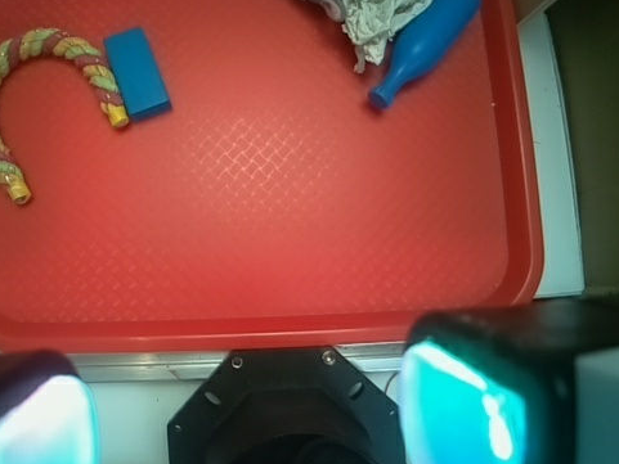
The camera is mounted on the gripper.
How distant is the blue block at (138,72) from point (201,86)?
Taking depth into account, point (201,86) and the blue block at (138,72) are 46 mm apart.
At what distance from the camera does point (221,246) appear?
The camera's distance to point (221,246) comes out to 299 mm.
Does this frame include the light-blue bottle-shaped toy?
yes
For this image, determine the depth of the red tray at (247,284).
From where the picture was taken, the red tray at (247,284) is about 300 mm away.
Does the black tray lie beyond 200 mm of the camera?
I can't see the black tray here.
